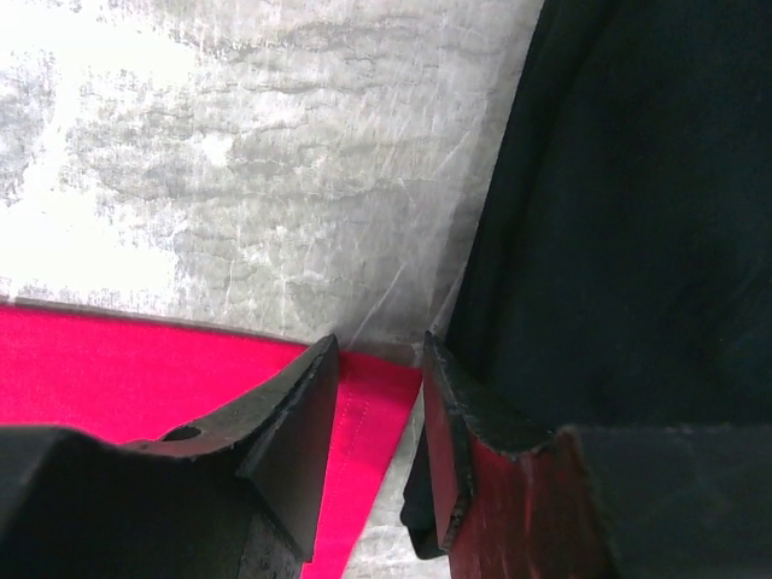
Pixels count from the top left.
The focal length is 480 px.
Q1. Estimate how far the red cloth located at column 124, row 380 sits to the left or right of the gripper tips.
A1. Probably 7.9 centimetres to the left.

